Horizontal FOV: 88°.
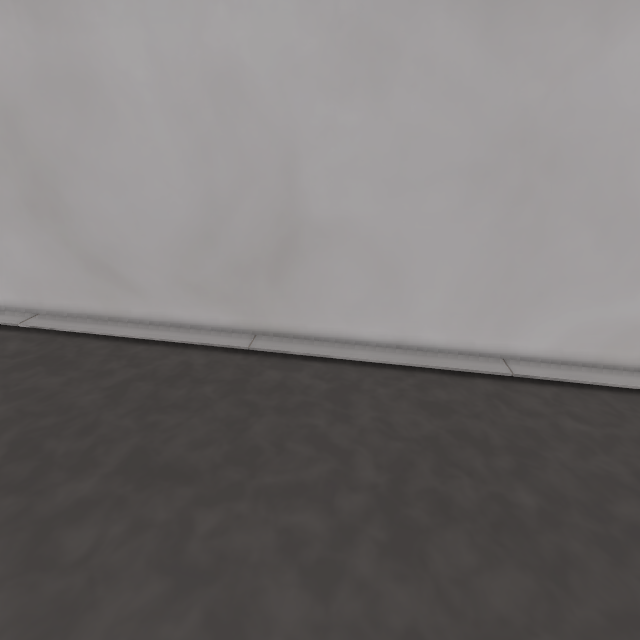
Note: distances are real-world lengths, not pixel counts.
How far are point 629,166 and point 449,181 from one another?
30.6 centimetres

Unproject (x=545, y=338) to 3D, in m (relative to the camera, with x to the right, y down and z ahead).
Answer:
(0.512, 0.042, 0.746)

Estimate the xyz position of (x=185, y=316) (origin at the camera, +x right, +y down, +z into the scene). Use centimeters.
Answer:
(-34.2, -0.9, 83.5)

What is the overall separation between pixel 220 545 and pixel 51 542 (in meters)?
0.202

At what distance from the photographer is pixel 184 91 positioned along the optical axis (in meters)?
0.613

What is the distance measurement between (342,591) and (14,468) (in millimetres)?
494

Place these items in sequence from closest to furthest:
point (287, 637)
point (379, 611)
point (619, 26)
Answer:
point (287, 637), point (379, 611), point (619, 26)

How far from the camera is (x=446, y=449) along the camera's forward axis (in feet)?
1.793

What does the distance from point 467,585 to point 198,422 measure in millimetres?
449

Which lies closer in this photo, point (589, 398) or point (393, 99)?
point (393, 99)

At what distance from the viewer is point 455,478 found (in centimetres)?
49.8

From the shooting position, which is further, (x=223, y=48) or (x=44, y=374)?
(x=44, y=374)

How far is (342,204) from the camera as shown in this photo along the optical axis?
66.9 cm

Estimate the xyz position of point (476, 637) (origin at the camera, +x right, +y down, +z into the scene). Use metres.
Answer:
(0.158, 0.322, 0.333)

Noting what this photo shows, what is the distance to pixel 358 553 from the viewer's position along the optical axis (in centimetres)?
39.8

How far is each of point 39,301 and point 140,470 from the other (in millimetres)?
667

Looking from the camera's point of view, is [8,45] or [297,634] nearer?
[297,634]

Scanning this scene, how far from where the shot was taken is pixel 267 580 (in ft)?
1.211

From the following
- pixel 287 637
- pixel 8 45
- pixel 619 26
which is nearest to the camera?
pixel 287 637

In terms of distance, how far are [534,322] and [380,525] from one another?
56.6 cm

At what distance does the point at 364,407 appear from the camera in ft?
2.065

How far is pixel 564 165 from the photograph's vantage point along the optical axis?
594 millimetres

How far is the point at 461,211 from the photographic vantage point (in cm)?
64.9
